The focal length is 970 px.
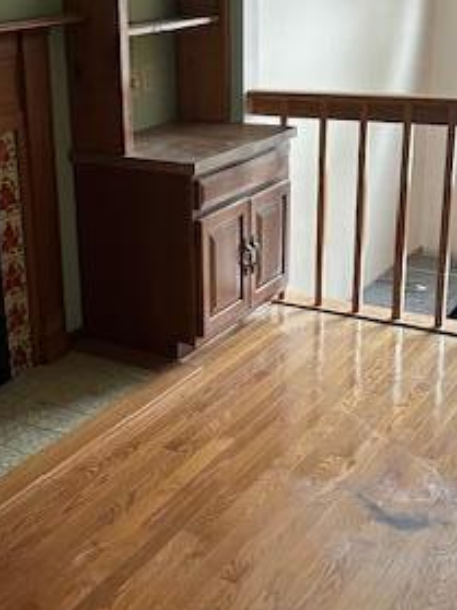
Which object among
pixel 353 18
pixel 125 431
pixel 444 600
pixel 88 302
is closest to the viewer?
pixel 444 600

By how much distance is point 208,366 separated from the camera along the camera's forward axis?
11.5 ft

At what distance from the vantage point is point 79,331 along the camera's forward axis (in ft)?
12.1

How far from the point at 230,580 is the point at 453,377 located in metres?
1.40

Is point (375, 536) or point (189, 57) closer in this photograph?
point (375, 536)

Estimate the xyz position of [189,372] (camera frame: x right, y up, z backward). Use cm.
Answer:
(-14, -24, -346)

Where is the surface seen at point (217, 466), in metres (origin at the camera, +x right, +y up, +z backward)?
(-0.04, -0.47, -2.86)

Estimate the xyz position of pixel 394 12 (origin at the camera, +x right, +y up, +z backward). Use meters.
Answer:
(1.05, 1.87, -6.26)

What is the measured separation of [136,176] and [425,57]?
13.7ft

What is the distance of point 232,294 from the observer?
3.60 m

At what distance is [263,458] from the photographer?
2909mm

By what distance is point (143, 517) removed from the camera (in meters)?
2.60

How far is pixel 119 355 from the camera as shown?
3.59m

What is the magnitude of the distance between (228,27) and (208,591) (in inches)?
92.5

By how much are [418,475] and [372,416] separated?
36 centimetres

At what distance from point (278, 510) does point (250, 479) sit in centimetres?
17

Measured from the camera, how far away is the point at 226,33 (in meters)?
3.85

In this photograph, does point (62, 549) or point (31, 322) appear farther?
point (31, 322)

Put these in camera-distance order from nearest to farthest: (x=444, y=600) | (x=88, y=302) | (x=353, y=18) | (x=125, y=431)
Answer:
(x=444, y=600) < (x=125, y=431) < (x=88, y=302) < (x=353, y=18)

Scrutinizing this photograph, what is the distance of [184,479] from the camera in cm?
278

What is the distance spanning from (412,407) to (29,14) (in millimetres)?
1832

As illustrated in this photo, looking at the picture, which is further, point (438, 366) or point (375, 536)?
point (438, 366)

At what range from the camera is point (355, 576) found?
2.39m
